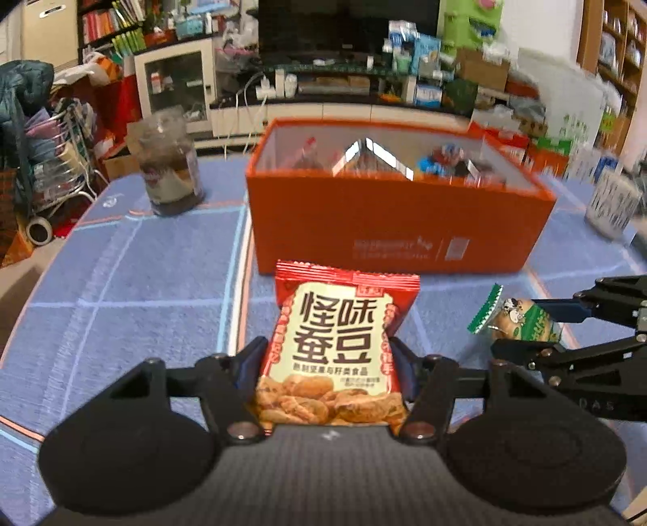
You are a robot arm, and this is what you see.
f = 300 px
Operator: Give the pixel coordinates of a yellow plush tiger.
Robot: I can't answer that: there isn't a yellow plush tiger in the photo.
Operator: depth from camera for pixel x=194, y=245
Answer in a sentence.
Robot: In camera coordinates, pixel x=194, y=245 has a depth of 0.315 m.
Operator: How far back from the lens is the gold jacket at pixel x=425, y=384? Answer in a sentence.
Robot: The camera can't see the gold jacket from here.
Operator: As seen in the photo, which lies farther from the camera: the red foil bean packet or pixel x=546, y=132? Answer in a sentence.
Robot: Between the red foil bean packet and pixel x=546, y=132, the more distant from the lens is pixel x=546, y=132.
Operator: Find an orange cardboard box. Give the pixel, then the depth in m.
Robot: x=396, y=227, 0.249 m
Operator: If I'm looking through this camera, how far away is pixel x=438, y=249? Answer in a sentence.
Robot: Along the camera's viewing axis, pixel x=438, y=249 is 0.268 m out.
